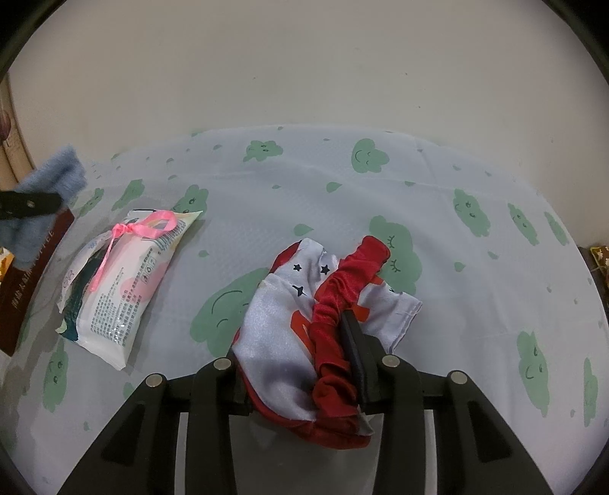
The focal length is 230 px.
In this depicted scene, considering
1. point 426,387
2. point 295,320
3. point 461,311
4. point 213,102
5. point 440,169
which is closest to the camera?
point 426,387

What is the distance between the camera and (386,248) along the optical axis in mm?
131

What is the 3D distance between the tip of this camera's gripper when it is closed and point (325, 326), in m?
0.031

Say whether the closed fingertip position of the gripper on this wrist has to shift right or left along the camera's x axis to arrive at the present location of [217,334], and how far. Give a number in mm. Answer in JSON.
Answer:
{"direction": "left", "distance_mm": 49}

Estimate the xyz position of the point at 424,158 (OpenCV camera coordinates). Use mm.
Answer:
(154, -125, 244)

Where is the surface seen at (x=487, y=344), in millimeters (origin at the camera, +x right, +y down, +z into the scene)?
(115, 53, 103)

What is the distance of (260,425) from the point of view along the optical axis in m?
0.090

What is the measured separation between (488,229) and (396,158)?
0.437 feet

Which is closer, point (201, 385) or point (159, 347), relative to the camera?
point (201, 385)

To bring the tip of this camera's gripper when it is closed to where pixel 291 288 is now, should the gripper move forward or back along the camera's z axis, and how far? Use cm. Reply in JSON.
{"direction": "back", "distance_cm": 1.9}

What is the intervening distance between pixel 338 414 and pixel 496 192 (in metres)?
0.307

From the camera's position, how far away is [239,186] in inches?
8.32

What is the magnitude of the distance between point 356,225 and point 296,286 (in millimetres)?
83

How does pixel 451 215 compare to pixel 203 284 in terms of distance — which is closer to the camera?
pixel 203 284

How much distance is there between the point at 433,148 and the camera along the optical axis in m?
0.263

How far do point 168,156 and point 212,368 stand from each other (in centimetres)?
32.8

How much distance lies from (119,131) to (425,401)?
1.842 ft

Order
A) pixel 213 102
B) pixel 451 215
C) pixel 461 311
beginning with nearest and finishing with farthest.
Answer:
pixel 461 311 < pixel 451 215 < pixel 213 102

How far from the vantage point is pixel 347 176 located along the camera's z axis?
0.705 feet

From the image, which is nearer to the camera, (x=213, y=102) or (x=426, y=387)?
(x=426, y=387)

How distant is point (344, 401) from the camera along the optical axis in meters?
0.074

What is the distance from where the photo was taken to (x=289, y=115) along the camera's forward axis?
29.1cm

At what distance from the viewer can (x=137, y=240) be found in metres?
0.133

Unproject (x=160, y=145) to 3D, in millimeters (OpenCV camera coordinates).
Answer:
(-245, -196, 318)

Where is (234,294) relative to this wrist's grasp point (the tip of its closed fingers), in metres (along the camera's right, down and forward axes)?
(-0.042, -0.014, 0.008)

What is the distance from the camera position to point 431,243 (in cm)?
15.8

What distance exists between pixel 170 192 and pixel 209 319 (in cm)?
16.4
